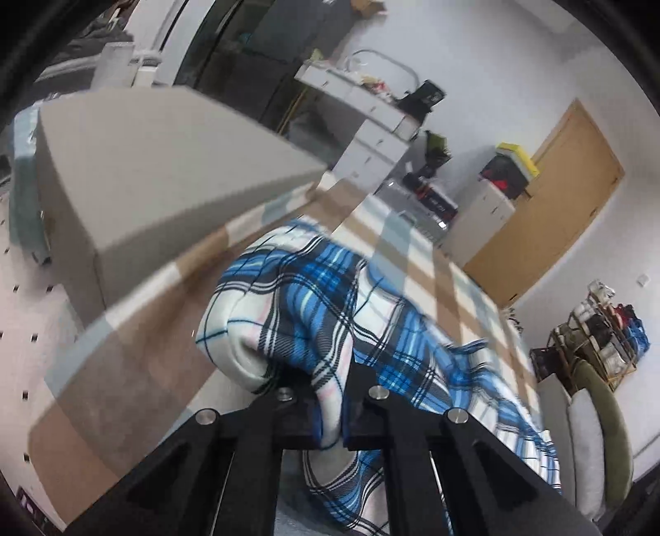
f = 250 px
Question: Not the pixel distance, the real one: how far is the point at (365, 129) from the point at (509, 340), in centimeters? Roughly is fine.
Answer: 138 centimeters.

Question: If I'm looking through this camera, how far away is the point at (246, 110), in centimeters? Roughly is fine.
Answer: 148 centimeters.

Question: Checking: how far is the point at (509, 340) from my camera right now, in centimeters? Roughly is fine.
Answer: 45 centimeters.

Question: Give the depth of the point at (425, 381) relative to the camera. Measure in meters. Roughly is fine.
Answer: 0.13 meters.

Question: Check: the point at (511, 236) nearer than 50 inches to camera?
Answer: No.

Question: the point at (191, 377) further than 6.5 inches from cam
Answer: No.

